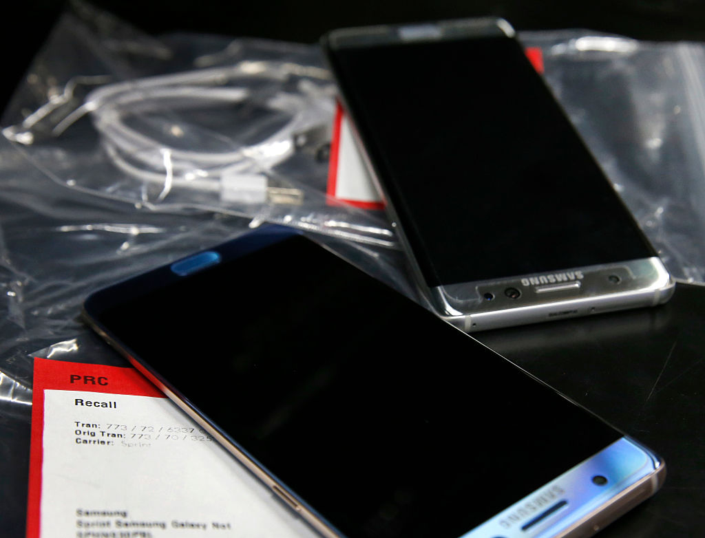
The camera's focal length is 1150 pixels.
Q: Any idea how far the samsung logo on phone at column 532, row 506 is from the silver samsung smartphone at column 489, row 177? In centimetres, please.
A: 13.8 centimetres
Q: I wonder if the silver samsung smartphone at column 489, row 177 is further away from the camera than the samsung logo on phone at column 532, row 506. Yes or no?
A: yes
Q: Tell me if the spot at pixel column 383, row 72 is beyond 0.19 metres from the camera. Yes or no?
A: yes
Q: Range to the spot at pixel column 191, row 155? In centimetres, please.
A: 43.3 centimetres
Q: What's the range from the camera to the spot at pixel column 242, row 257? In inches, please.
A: 15.0 inches
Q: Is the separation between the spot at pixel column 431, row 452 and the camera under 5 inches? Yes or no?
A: no
